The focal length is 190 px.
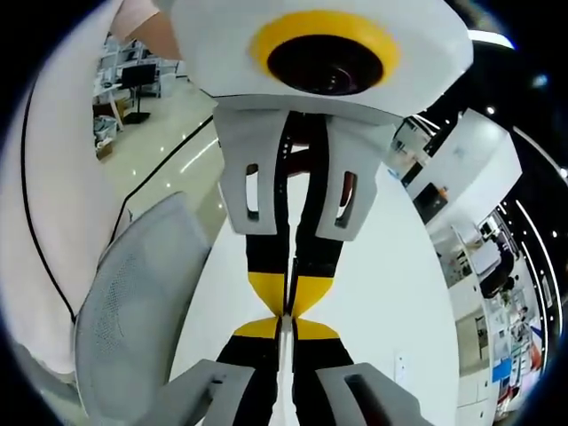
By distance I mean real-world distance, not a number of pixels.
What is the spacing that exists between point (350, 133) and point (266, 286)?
0.088m

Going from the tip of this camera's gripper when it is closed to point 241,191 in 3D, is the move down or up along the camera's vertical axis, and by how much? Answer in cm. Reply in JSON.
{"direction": "up", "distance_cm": 7.2}

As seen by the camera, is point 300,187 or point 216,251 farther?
point 300,187

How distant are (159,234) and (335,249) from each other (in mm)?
312

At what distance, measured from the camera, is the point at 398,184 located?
137.2 cm

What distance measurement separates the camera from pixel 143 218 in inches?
9.50

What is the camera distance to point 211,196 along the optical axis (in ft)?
6.060

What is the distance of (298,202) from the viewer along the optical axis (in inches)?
25.02

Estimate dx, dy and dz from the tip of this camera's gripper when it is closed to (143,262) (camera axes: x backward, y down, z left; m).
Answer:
(-0.119, 0.002, 0.250)

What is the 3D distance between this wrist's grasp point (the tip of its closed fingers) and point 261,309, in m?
0.274

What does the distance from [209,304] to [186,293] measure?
55mm

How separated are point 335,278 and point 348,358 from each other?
45.6 centimetres

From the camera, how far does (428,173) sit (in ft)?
7.771

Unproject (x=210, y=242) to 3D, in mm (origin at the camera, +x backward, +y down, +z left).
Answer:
(-421, 35, 176)

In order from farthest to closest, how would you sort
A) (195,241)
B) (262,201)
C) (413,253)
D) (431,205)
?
1. (431,205)
2. (413,253)
3. (195,241)
4. (262,201)

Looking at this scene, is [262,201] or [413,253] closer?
[262,201]

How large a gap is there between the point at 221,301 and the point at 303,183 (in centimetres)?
54.0

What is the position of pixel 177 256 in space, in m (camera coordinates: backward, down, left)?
(-0.324, 0.056, 0.213)

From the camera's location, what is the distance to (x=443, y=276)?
0.791 meters

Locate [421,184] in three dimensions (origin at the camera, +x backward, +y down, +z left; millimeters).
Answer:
(-2472, -733, -2272)

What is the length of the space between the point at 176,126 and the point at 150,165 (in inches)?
45.81

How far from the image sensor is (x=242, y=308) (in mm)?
354

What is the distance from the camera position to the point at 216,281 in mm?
368

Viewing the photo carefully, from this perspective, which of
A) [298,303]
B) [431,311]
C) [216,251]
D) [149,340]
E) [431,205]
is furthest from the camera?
[431,205]

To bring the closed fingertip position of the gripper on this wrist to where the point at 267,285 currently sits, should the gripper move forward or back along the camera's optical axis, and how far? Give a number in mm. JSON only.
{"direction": "back", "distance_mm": 25}

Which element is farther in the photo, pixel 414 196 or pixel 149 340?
pixel 414 196

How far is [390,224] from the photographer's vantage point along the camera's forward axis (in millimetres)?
836
